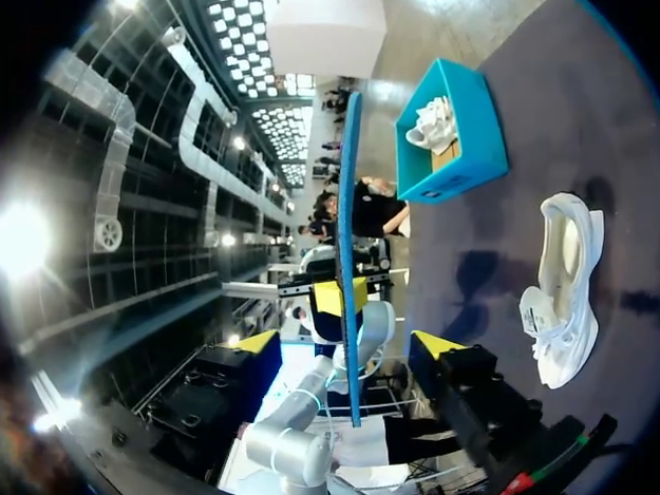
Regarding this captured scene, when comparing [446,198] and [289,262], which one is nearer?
[446,198]

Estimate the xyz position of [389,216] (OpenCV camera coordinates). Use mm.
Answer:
(492, -258, 1803)

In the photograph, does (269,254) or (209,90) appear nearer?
(209,90)

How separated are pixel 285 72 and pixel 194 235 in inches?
210.48

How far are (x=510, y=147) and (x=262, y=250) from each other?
25.494 ft

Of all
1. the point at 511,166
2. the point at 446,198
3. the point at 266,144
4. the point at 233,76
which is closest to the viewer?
the point at 511,166

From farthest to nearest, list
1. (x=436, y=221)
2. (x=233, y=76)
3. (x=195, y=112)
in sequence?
1. (x=233, y=76)
2. (x=195, y=112)
3. (x=436, y=221)

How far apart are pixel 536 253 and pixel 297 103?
316.43 inches

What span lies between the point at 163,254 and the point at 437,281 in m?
5.836

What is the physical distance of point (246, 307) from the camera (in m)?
6.956

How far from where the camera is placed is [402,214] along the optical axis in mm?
1587

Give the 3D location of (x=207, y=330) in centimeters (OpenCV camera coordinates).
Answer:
(-374.5, 247.1, 565.5)

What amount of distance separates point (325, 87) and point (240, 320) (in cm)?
833.1

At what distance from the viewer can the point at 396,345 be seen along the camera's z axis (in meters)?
3.058

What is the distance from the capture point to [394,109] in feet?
10.763

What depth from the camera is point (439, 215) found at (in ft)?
2.178

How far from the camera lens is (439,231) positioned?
0.666 m

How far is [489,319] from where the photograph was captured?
0.396 meters

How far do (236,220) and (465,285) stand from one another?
7724 mm

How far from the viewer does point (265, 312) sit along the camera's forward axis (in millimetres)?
7043

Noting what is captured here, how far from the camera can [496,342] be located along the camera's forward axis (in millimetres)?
355

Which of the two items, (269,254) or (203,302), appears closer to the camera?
(203,302)

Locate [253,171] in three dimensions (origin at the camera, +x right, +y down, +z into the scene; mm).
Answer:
(-2757, -2721, 7349)
